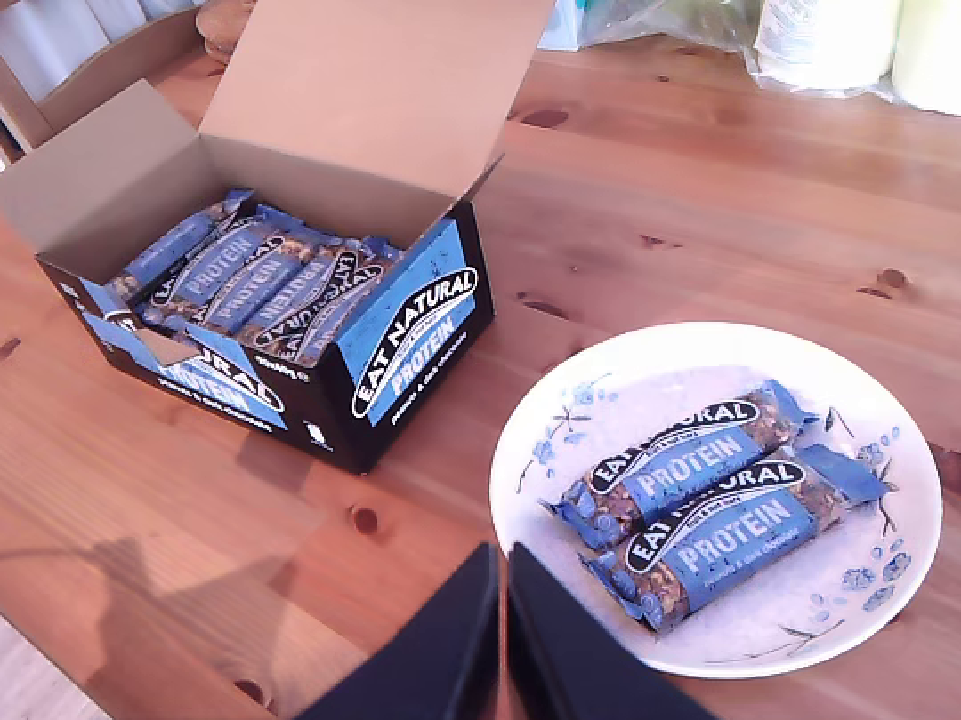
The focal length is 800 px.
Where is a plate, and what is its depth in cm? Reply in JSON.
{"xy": [904, 575], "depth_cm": 31.8}
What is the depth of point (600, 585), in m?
0.36
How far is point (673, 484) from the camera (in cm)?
37.3
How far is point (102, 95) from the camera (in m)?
0.86
